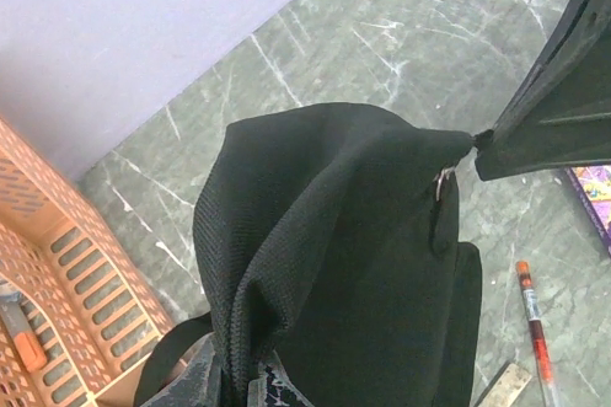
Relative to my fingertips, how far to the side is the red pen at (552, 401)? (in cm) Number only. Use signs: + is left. -25.0
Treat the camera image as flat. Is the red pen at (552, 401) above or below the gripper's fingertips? below
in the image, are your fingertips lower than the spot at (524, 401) no
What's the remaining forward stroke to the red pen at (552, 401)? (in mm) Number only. 128
